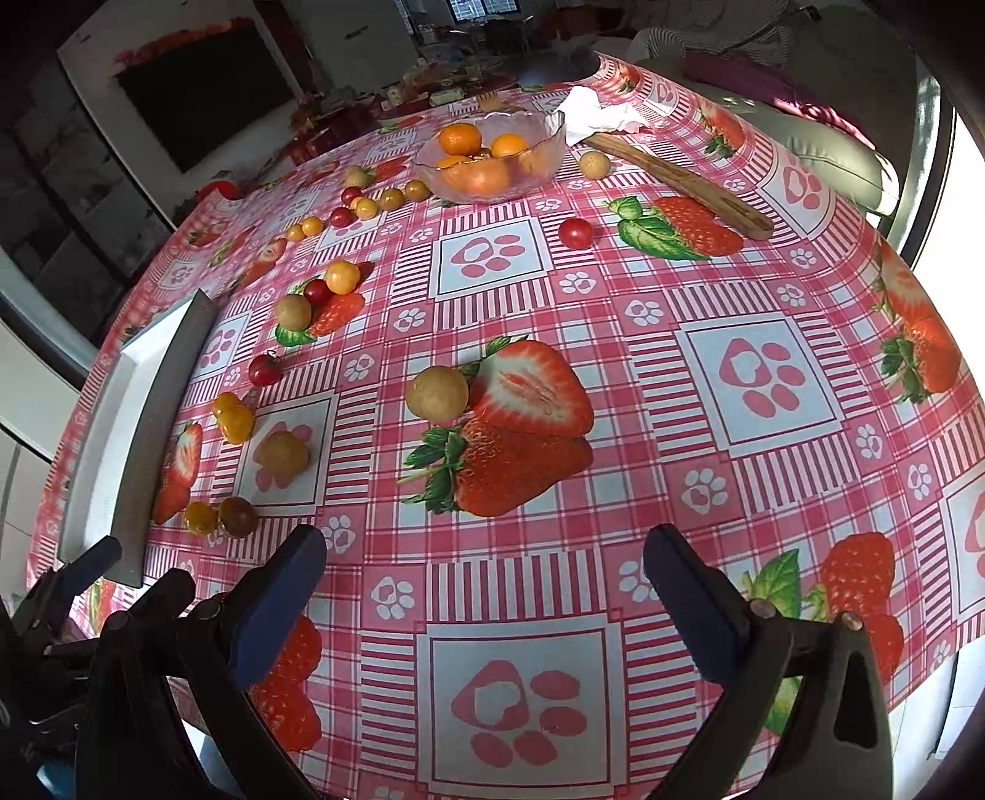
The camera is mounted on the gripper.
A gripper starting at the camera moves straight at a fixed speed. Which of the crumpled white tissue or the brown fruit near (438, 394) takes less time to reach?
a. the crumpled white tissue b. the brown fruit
b
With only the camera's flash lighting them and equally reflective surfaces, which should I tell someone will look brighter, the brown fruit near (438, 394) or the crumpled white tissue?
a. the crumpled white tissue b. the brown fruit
b
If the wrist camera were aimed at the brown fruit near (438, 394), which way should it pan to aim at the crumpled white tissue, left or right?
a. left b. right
b
